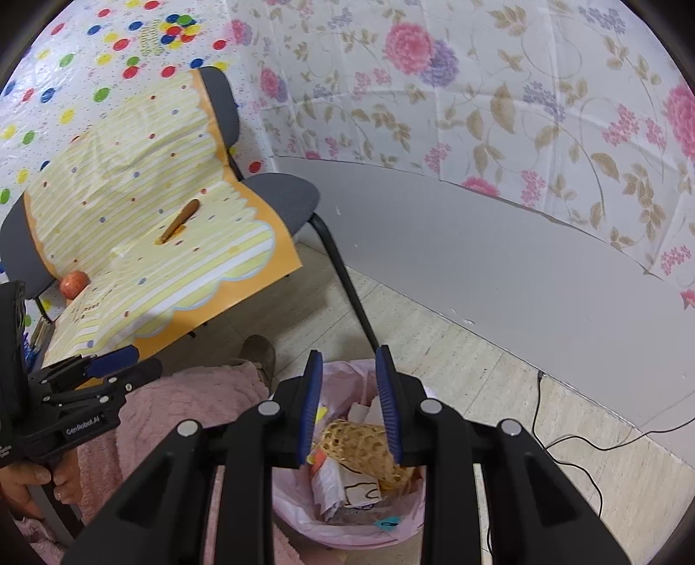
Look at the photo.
Which is nearer in depth, the brown stick at (180, 221) or the point at (398, 264)? Reply in plain English.
Answer:
The brown stick at (180, 221) is closer.
Looking at this photo, what's the depth of the covered chair at (282, 198)? Reply in plain English.
Answer:
It's roughly 38.3 cm from the lens.
Of the point at (488, 390) and the point at (387, 375), which one is farther from the camera? Reply in plain English.
Answer:
Probably the point at (488, 390).
